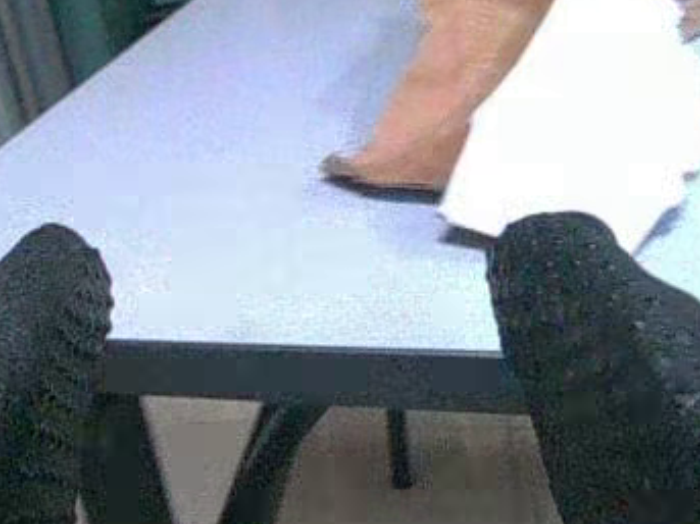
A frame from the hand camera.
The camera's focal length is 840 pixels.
1. Identify whichever of point (31,423) and point (307,292) lies farther from the camera.
Point (307,292).
2. what is the distance from camera to point (568,13) minus the distance to point (623,219)
(Unit: centimetres)
5.7 cm.
3. How far does the camera sit from point (619,392)? (Unit: centimetres)
7.7 cm.
4. For this photo, is point (105,325) or point (350,319) closer to the camera?
Point (105,325).
5. Let me check the distance from point (105,325) to point (31,423). (Unit: centimetres)
3.1 cm.
